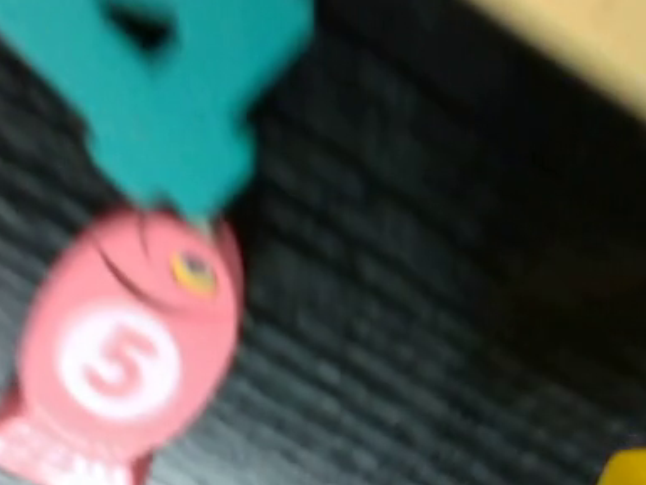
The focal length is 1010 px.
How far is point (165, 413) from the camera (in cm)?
12.5
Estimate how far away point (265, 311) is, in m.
0.135
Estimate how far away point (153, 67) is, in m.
0.107
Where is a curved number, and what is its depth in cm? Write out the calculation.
Location: (118, 361)
Endpoints: (59, 365), (180, 365)
Apparent span = 180 - 59 = 121 px
Real span ≈ 1.5 cm
Distance from the camera = focal length * real span / apparent span = 1010 * 1.5 / 121 = 12.5 cm
